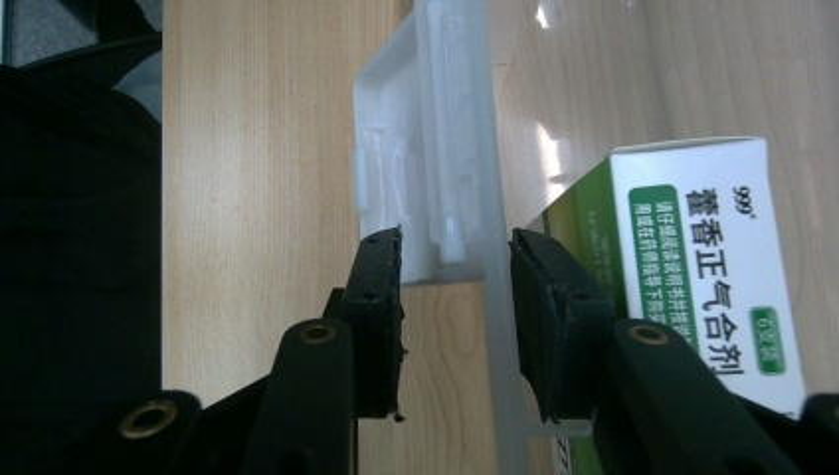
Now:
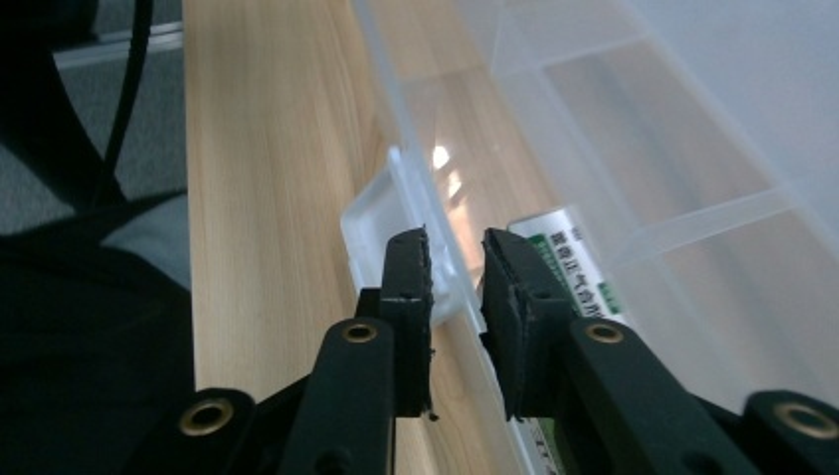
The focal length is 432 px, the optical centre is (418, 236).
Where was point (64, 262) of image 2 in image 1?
[55, 106]
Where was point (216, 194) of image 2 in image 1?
[196, 39]
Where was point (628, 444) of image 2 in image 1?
on the gripper
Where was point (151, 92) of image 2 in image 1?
out of view
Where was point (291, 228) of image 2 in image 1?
[286, 97]
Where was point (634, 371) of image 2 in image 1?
on the gripper
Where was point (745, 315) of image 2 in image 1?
out of view
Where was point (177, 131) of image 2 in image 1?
out of view
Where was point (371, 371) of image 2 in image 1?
on the gripper
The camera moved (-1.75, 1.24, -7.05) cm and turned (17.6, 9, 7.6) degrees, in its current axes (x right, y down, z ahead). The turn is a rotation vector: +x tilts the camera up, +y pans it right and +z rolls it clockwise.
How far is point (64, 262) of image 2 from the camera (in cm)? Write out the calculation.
In image 1: (55, 106)
Lens distortion: small
Without the rotation = (55, 106) rotated by (-17.6, -9, -7.6) degrees = (-73, 292)
Shift in x = -73 - 64 = -137 px
Pixels from centre = -73 - 418 = -491 px
Depth = (focal length × move right - pixels from centre × move ahead) / shift = (432 × (-1.75) - (-491) × (-7.05)) / (-137) = (-756 - 3461.55) / (-137) = -4217.55 / (-137) = 30.8 cm
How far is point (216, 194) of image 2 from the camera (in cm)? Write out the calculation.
In image 1: (196, 39)
Lens distortion: small
Without the rotation = (196, 39) rotated by (-17.6, -9, -7.6) degrees = (108, 207)
Shift in x = 108 - 216 = -108 px
Pixels from centre = 108 - 418 = -310 px
Depth = (focal length × move right - pixels from centre × move ahead) / shift = (432 × (-1.75) - (-310) × (-7.05)) / (-108) = (-756 - 2185.5) / (-108) = -2941.5 / (-108) = 27.2 cm
